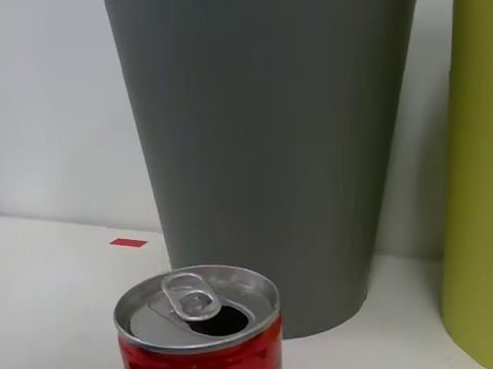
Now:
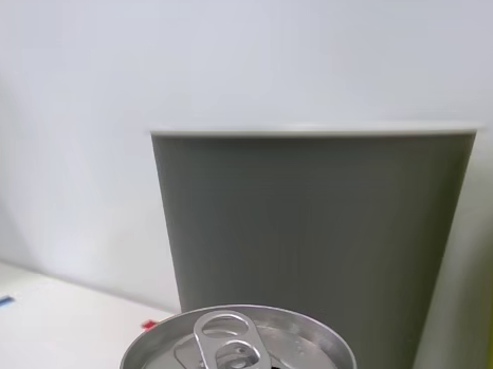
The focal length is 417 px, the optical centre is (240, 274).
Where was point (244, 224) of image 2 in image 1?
[205, 47]
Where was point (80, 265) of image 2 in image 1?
[37, 200]
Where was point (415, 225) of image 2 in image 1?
[370, 38]
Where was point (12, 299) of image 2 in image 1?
out of view
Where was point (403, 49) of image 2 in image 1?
out of view
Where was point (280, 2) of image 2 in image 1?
out of view
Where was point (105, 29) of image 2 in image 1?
out of view
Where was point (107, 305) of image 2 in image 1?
[71, 233]
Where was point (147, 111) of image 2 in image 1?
[88, 13]
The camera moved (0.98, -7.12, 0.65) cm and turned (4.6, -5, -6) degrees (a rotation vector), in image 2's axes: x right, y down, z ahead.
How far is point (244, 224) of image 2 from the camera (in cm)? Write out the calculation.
Match in image 1: (205, 47)
Lens distortion: small
With the camera's turn undone = (205, 47) rotated by (-4.6, 5, 6) degrees = (263, 88)
Shift in y = 88 - 224 = -136 px
Pixels from centre = 88 - 274 = -186 px
Depth = (focal length * move down - pixels from centre * move ahead) / shift = (417 * (-7.12) - (-186) * 0.65) / (-136) = (-2969.04 - (-120.9)) / (-136) = -2848.14 / (-136) = 20.9 cm
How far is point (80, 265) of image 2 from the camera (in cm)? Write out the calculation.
Match in image 1: (37, 200)
Lens distortion: small
With the camera's turn undone = (37, 200) rotated by (-4.6, 5, 6) degrees = (89, 218)
Shift in y = 218 - 265 = -47 px
Pixels from centre = 218 - 274 = -56 px
Depth = (focal length * move down - pixels from centre * move ahead) / shift = (417 * (-7.12) - (-56) * 0.65) / (-47) = (-2969.04 - (-36.4)) / (-47) = -2932.64 / (-47) = 62.4 cm
